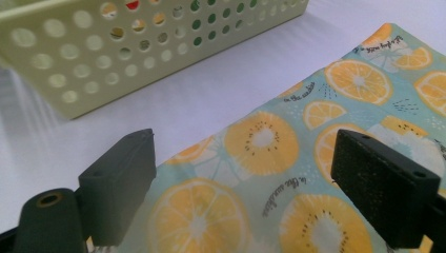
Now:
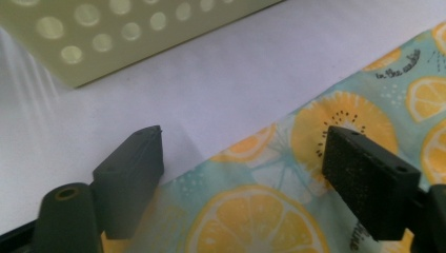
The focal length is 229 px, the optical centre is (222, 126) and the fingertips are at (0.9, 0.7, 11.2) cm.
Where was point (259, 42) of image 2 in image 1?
[208, 79]
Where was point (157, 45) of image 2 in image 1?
[131, 86]
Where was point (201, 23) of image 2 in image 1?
[164, 69]
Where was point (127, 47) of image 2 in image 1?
[110, 89]
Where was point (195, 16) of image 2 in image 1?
[158, 64]
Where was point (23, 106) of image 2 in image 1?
[32, 135]
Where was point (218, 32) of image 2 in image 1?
[178, 73]
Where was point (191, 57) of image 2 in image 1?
[157, 93]
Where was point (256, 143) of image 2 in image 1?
[198, 148]
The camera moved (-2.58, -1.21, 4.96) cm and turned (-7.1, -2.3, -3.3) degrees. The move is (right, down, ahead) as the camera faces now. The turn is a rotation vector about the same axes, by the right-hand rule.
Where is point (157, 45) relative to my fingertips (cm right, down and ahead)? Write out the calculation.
Same point in image 1: (131, 86)
Lens distortion: small
Without the rotation = (131, 86) rotated by (7.1, 2.3, 3.3) degrees = (142, 52)
Parallax in x = 142 - 157 = -15 px
Pixels from centre = 142 - 222 = -80 px
Depth = (focal length × move right - pixels from centre × move ahead) / parallax = (229 × (-2.58) - (-80) × 4.96) / (-15) = (-590.82 - (-396.8)) / (-15) = -194.02 / (-15) = 12.9 cm
Right of the camera = (x - centre x) × depth / focal length = (157 - 222) × 12.9 / 229 = -3.7 cm
Down from the camera = (y - centre y) × depth / focal length = (45 - 126) × 12.9 / 229 = -4.6 cm
Offset = (right, down, depth) - fingertips = (-3.7, -4.6, 12.9) - (0.9, 0.7, 11.2) = (-4.6, -5.3, 1.7) cm
If I closed now, would that point be between the fingertips? no
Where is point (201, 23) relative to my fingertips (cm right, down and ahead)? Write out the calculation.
Same point in image 1: (164, 69)
Lens distortion: small
Without the rotation = (164, 69) rotated by (7.1, 2.3, 3.3) degrees = (176, 35)
Parallax in x = 176 - 201 = -25 px
Pixels from centre = 176 - 222 = -46 px
Depth = (focal length × move right - pixels from centre × move ahead) / parallax = (229 × (-2.58) - (-46) × 4.96) / (-25) = (-590.82 - (-228.16)) / (-25) = -362.66 / (-25) = 14.5 cm
Right of the camera = (x - centre x) × depth / focal length = (201 - 222) × 14.5 / 229 = -1.3 cm
Down from the camera = (y - centre y) × depth / focal length = (23 - 126) × 14.5 / 229 = -6.5 cm
Offset = (right, down, depth) - fingertips = (-1.3, -6.5, 14.5) - (0.9, 0.7, 11.2) = (-2.2, -7.2, 3.3) cm
If I closed now, would that point be between the fingertips? no
